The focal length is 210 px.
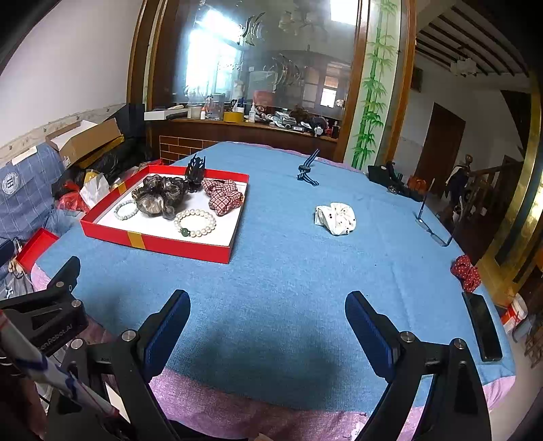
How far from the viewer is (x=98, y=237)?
0.253 metres

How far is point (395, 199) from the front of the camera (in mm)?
600

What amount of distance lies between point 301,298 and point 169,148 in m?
1.290

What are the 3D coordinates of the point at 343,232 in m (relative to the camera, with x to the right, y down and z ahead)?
(0.137, -0.003, 0.363)

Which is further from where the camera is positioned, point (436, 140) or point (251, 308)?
point (436, 140)

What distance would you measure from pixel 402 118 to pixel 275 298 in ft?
3.401

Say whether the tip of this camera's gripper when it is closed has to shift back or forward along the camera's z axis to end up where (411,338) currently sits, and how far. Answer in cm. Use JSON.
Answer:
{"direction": "back", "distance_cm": 6.6}

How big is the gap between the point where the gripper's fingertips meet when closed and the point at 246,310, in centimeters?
10.3

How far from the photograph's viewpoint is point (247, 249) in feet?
0.997

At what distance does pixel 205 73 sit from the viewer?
40.02 inches

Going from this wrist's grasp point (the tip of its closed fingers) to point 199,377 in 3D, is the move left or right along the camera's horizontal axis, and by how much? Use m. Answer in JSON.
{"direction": "left", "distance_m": 0.062}

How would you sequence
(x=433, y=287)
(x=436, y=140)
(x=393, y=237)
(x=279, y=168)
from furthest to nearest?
(x=436, y=140) > (x=279, y=168) > (x=393, y=237) > (x=433, y=287)

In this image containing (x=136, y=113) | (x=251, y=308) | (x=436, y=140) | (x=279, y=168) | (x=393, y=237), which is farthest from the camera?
(x=436, y=140)

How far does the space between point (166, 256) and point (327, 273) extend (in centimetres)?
22.7

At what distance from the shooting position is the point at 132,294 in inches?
7.93

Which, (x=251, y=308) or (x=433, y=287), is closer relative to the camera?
(x=251, y=308)

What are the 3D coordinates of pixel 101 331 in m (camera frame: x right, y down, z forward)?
(-0.175, 0.102, 0.148)

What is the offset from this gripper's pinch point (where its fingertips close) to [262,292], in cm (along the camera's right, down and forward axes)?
(-0.8, 3.3, 11.4)

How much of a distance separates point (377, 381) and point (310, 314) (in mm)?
113

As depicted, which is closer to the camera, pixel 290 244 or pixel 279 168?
pixel 290 244

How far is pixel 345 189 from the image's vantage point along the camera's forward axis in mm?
582

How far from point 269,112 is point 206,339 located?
1.174 metres

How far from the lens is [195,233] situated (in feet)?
0.980

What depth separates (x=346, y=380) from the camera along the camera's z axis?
0.156 metres

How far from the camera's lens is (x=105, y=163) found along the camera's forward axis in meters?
0.798

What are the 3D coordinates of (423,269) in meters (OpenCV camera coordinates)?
(0.300, 0.068, 0.316)

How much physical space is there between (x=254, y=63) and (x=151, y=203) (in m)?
1.120
